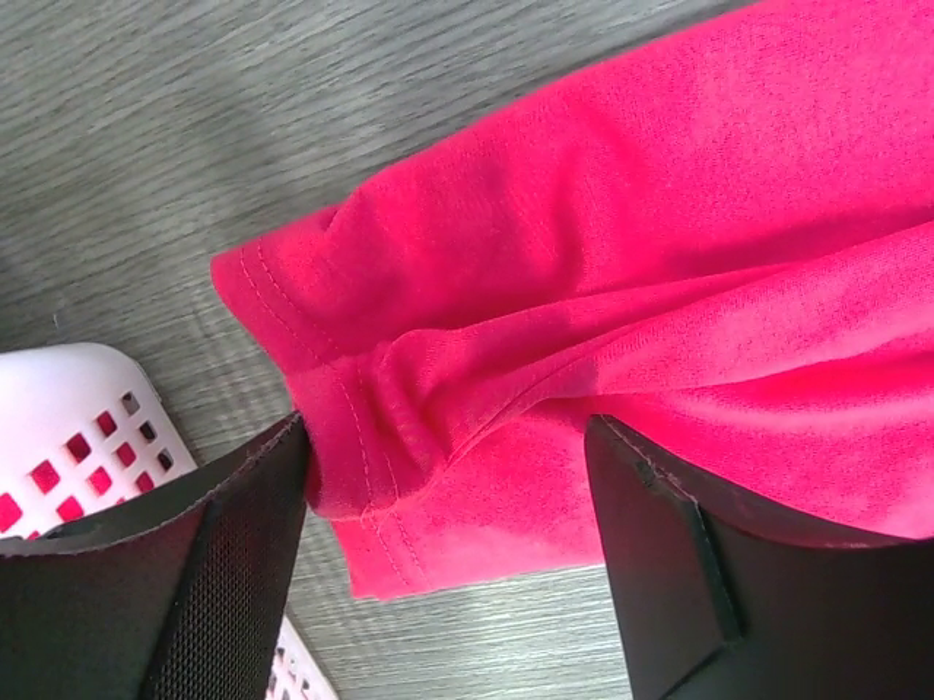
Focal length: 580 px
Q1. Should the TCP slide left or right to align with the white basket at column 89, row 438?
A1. That's left.

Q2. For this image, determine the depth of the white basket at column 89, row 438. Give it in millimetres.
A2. Its depth is about 146 mm.

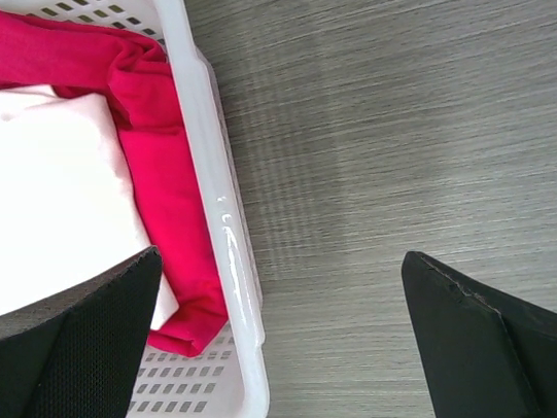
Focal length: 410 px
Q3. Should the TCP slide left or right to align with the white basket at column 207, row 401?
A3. That's left.

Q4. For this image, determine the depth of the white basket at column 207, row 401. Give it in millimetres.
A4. Its depth is about 242 mm.

